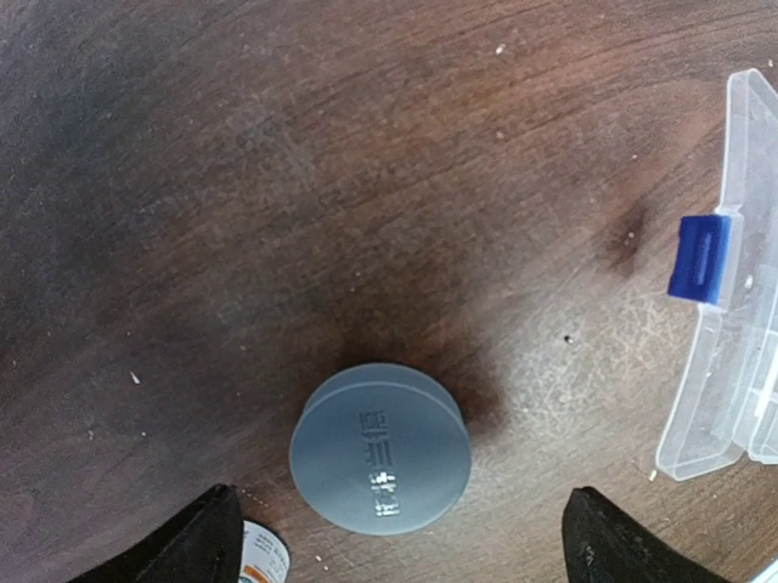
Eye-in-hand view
(1) Would it be false to say the grey cap at (379, 452) is to the right of the lid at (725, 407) from the camera's view?
Solution: yes
(2) If I nudge the lid closer to the grey cap at (379, 452), which way does it travel in the photo, right or left?
Solution: left
